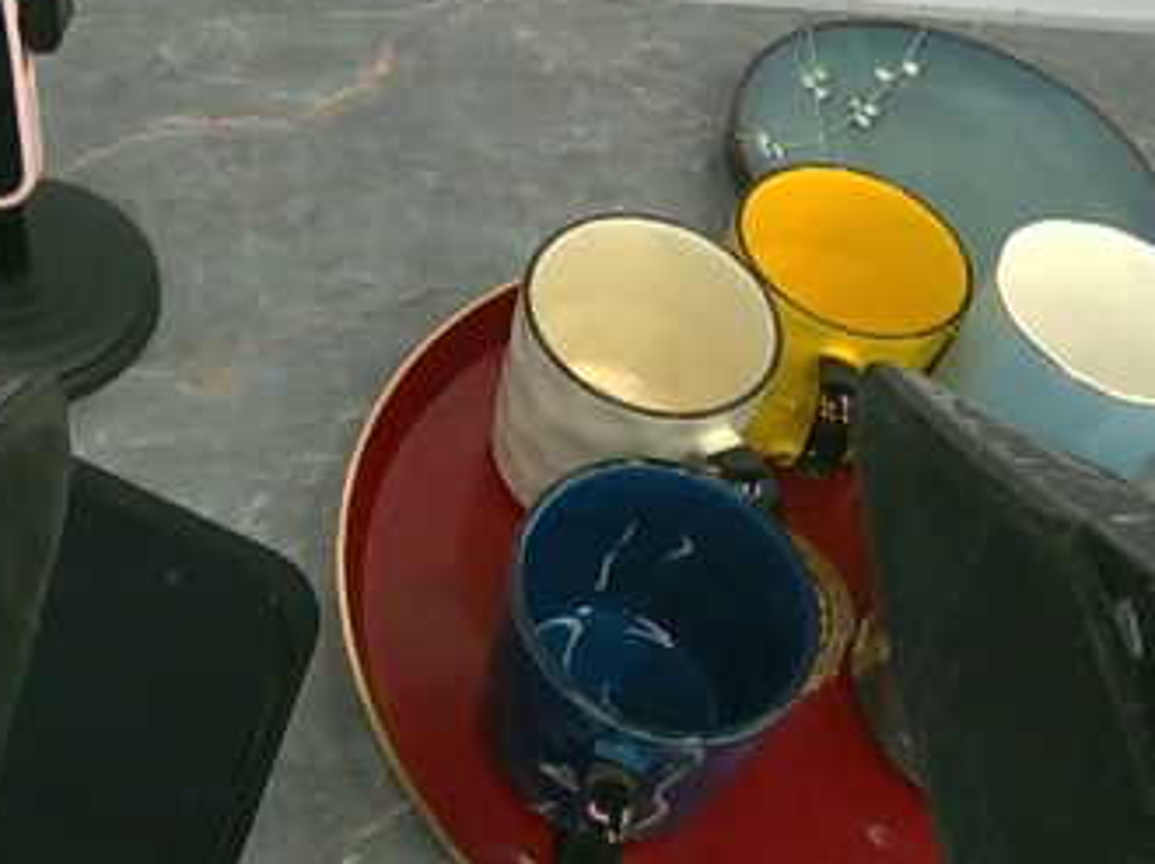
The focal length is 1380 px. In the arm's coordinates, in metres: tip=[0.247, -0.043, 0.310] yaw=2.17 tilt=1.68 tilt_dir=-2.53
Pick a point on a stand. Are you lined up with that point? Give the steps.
Stand: at (8, 306)
Spot straight below the gripper: below the picture
Error right in the picture: about -0.130 m
Error up in the picture: about 0.252 m
Picture right, in the arm's axes = (cos(yaw), sin(yaw)) = (cos(2.17), sin(2.17)) = (-0.564, 0.826)
Picture up, in the arm's axes = (-sin(yaw), cos(yaw)) = (-0.826, -0.564)
Move = error right * picture right + error up * picture up = -0.130 * (-0.564, 0.826) + 0.252 * (-0.826, -0.564) = (-0.135, -0.250) m
New position = tip + move = (0.247, -0.043) + (-0.135, -0.250) = (0.112, -0.293) m
Length of the move = sqrt((-0.135)^2 + (-0.250)^2) = 0.284 m
Lined up (within 0.02 m)? 0.284 >= 0.02, so no
